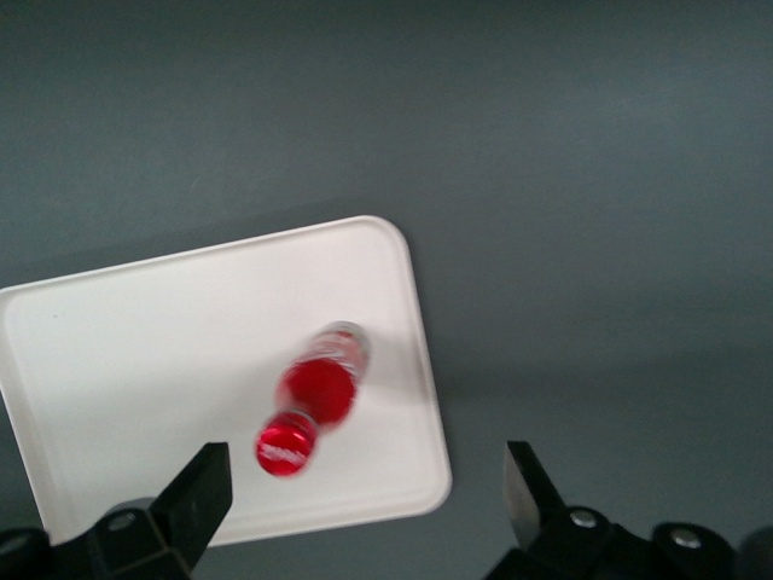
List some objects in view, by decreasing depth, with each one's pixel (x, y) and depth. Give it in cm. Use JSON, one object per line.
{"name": "white tray", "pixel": [112, 380], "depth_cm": 41.0}
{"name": "red bottle", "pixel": [318, 390], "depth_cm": 26.1}

